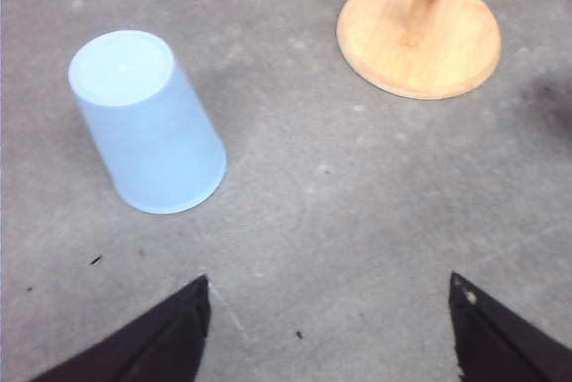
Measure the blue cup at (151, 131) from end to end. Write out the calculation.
True size ≈ 12.7 cm
Endpoints: (103, 35), (189, 207)
Size in pixels = √((189 − 103)² + (207 − 35)²) = 192 px
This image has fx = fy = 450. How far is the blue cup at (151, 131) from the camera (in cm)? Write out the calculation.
Depth = focal length × true size ÷ size in pixels = 450 × 12.7 ÷ 192 = 29.8 cm
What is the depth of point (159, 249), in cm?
31.9
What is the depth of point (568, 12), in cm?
45.9
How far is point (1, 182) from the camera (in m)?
0.34
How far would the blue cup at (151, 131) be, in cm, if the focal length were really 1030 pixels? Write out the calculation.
Depth = focal length × true size ÷ size in pixels = 1030 × 12.7 ÷ 192 = 68.1 cm
